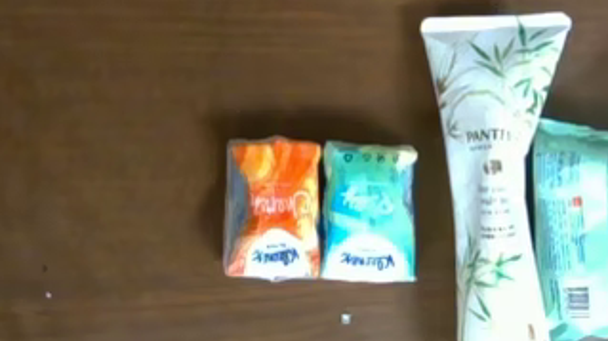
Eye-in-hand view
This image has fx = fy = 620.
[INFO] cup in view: No.
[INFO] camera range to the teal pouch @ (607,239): 33.3 cm.
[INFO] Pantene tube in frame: Yes.
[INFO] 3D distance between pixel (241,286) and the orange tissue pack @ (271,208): 6.0 cm.
